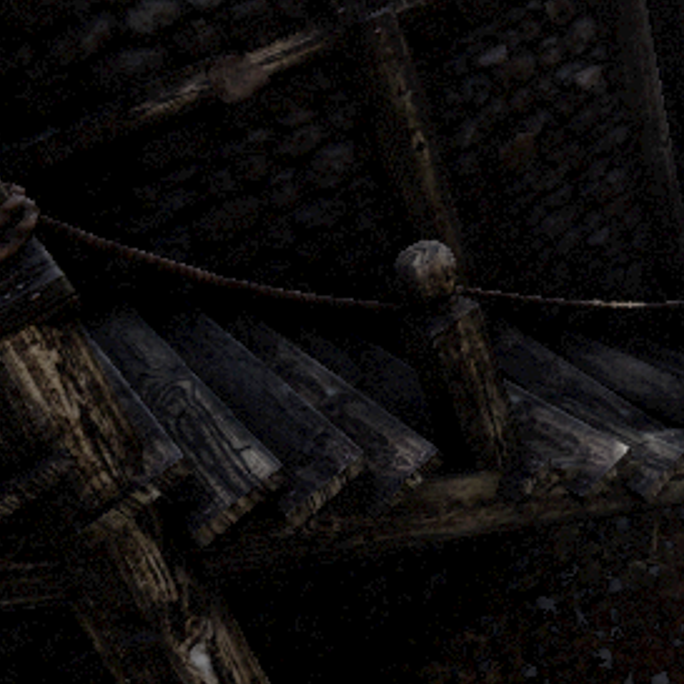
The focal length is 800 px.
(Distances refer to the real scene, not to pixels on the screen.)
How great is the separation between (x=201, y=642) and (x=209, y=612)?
0.33ft

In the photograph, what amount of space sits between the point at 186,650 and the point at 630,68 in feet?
17.9

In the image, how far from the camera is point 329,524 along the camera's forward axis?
361 centimetres

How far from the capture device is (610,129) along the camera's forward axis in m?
6.63

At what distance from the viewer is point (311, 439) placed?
365cm

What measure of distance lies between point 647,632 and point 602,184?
369 centimetres

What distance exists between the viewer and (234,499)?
10.6 ft

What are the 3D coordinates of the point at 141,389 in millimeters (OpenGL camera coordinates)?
(-891, -183, -4167)

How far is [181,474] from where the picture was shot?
310cm

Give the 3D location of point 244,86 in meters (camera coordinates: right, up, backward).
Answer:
(-0.58, 1.56, -4.92)

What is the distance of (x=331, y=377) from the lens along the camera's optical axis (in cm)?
443

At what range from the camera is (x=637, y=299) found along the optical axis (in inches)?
297

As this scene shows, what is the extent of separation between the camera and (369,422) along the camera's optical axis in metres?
3.99

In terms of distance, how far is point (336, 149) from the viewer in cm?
544

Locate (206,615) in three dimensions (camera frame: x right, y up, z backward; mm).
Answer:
(-455, -982, -3430)
